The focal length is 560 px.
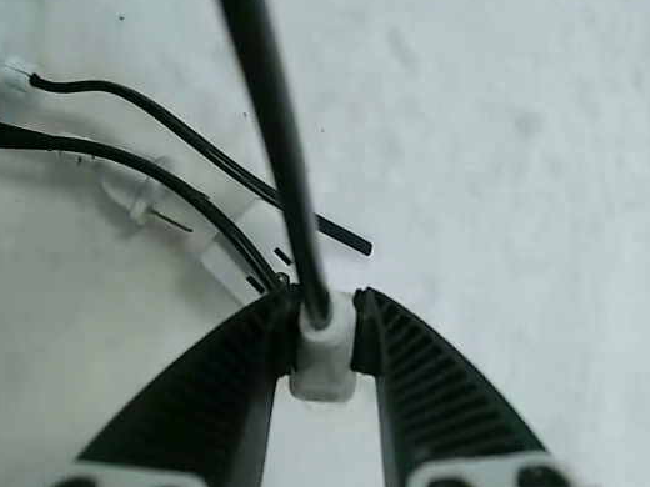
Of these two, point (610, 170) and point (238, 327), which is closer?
point (238, 327)

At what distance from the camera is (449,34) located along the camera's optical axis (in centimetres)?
19.6

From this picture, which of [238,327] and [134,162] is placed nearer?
[238,327]

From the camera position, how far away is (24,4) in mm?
202

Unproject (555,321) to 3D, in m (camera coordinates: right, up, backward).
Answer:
(0.079, -0.027, -0.191)

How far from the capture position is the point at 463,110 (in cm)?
19.5

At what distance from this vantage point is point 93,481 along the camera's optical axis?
0.249 feet

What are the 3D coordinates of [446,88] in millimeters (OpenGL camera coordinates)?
(43, 55, -195)

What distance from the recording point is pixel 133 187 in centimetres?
18.6

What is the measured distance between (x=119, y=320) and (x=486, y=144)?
0.140 meters

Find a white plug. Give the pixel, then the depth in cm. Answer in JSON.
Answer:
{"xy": [319, 362], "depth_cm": 12.5}

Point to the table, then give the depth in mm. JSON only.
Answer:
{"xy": [544, 119], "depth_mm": 194}

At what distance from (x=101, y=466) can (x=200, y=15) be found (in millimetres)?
163

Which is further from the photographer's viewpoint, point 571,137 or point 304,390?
point 571,137

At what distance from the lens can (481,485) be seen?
0.075 metres

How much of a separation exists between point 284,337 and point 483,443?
0.164ft

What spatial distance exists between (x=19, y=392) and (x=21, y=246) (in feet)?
0.161

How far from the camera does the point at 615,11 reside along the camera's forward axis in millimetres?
194

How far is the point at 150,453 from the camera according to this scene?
0.084 meters

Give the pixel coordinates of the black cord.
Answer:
(264, 119)
